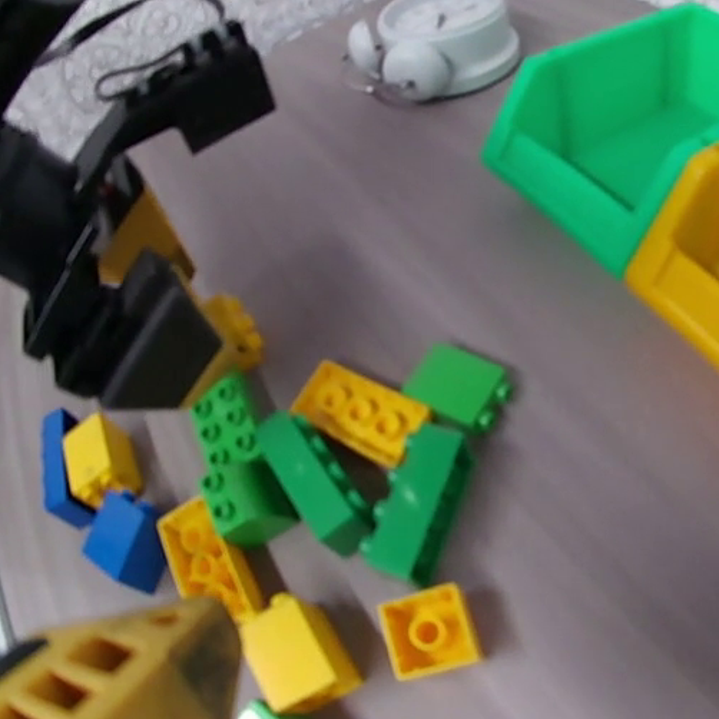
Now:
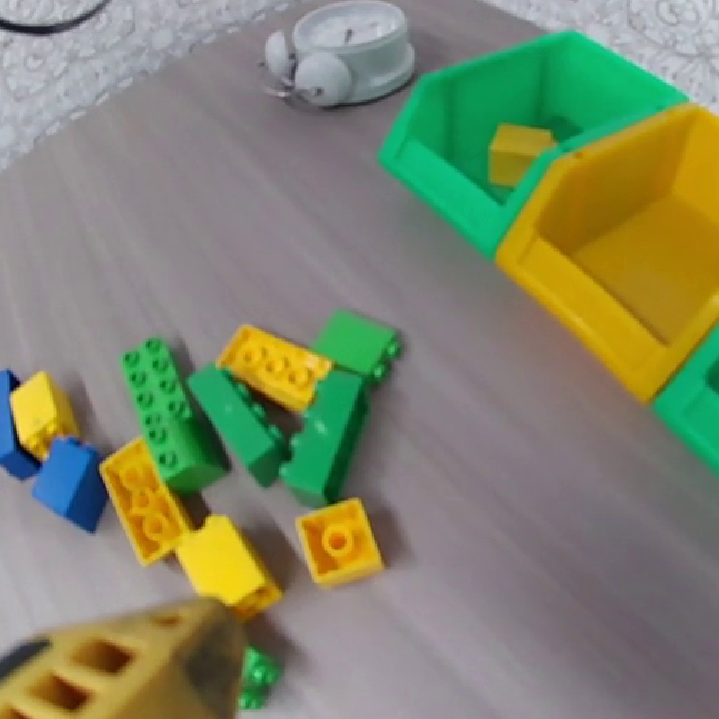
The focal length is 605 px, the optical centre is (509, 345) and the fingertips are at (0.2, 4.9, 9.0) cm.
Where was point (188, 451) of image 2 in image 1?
[249, 501]
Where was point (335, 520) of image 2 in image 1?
[426, 608]
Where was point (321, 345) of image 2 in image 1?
[416, 387]
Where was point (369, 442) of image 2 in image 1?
[472, 506]
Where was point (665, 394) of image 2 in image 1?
out of view
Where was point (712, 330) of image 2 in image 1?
out of view
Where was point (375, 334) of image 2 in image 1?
[481, 373]
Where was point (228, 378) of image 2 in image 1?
[301, 431]
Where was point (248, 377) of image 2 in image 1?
[327, 425]
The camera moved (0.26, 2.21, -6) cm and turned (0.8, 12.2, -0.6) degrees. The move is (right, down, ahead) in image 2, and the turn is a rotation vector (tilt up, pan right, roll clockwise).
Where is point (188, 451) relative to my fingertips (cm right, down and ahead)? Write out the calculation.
Same point in image 1: (249, 501)
Lens distortion: too large to triangulate
Estimated depth: about 26.6 cm
Right of the camera: about -16.1 cm
Down from the camera: about 5.3 cm
Offset = (right, down, depth) - fingertips = (-16.1, 5.3, 26.6) - (0.2, 4.9, 9.0) = (-16.3, 0.4, 17.6) cm
Would closing now pinch that exact spot? no
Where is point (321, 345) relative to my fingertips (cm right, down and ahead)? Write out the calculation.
Same point in image 1: (416, 387)
Lens distortion: small
Without the rotation = (416, 387) rotated by (-0.8, -12.2, 0.6) degrees = (277, 396)
Parallax in y = 396 - 345 = 51 px
Pixels from centre = 396 - 345 = 51 px
Depth = (focal length * move down - pixels from centre * move ahead) / parallax = (605 * 2.21 - 51 * (-6)) / 51 = (1337.05 - (-306)) / 51 = 1643.05 / 51 = 32.2 cm
Right of the camera: about -10.3 cm
Down from the camera: about 0.0 cm
Offset = (right, down, depth) - fingertips = (-10.3, 0.0, 32.2) - (0.2, 4.9, 9.0) = (-10.5, -4.9, 23.2) cm
Would closing now pinch that exact spot? no
